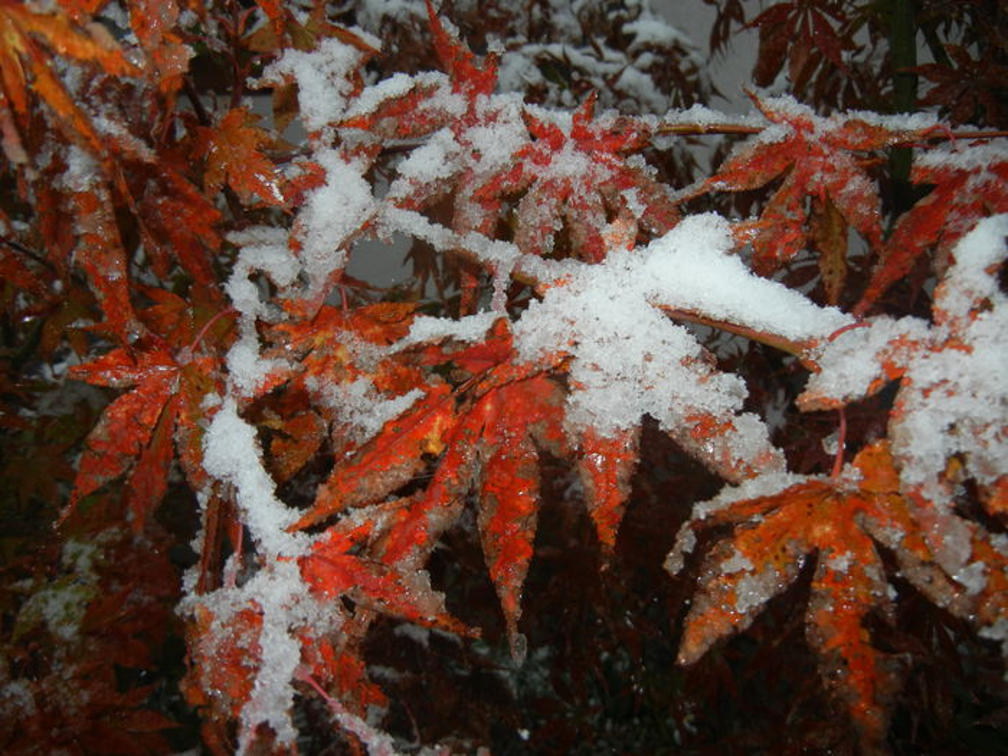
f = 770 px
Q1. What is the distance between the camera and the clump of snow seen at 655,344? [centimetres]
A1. 18.5cm

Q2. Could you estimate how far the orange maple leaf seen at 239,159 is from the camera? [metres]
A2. 0.239m

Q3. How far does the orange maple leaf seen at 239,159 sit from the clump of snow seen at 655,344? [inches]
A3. 5.6in

